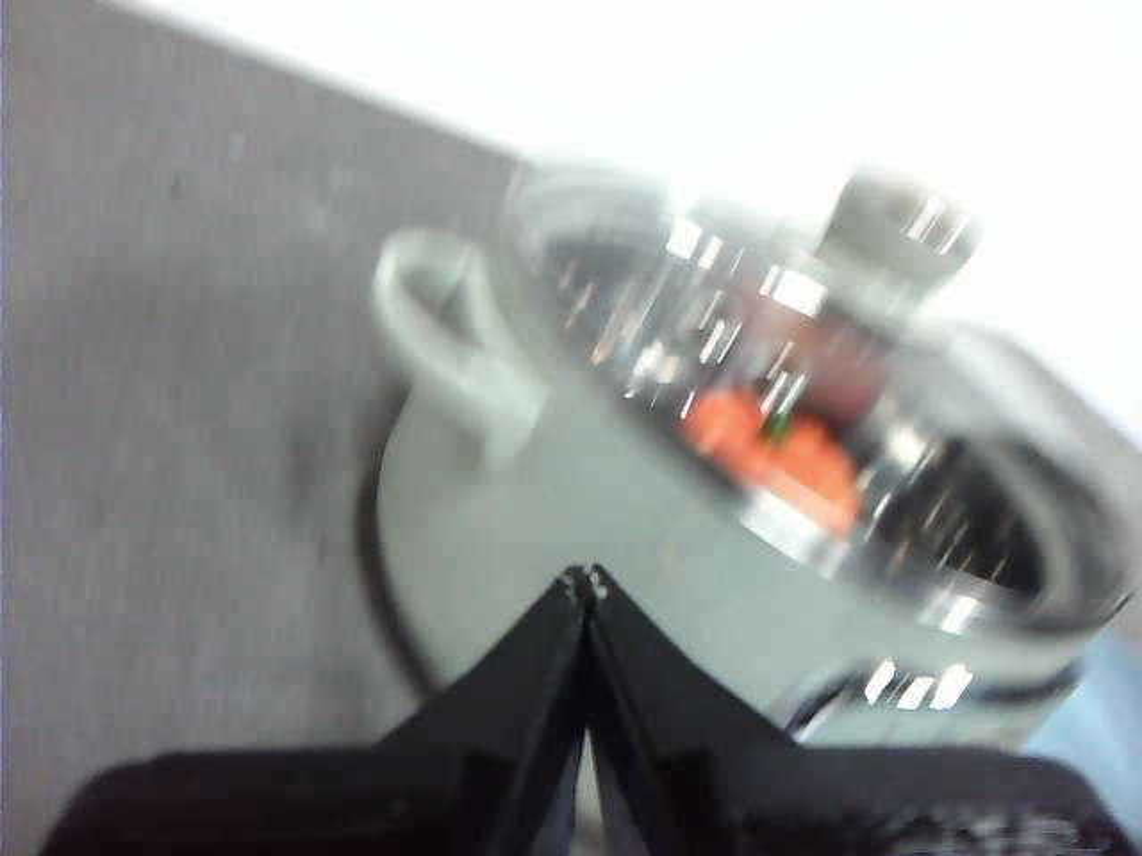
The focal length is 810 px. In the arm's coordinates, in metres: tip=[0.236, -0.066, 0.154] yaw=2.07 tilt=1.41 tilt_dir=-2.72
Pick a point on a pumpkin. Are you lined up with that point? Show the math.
Pumpkin: pixel (771, 448)
Where the gripper would land if lowered vertically: below the image
Gap right in the image ≈ 0.100 m
Gap up in the image ≈ 0.171 m
Image right, in the arm's axes = (cos(yaw), sin(yaw)) = (cos(2.07), sin(2.07)) = (-0.479, 0.878)
Image up, in the arm's axes = (-sin(yaw), cos(yaw)) = (-0.878, -0.479)
Move = gap right * image right + gap up * image up = 0.100 * (-0.479, 0.878) + 0.171 * (-0.878, -0.479) = (-0.198, 0.006) m
New position = tip + move = (0.236, -0.066) + (-0.198, 0.006) = (0.038, -0.060) m
Length of the move = sqrt((-0.198)^2 + 0.006^2) = 0.198 m
Lined up (within 0.02 m)? 0.198 >= 0.02, so no
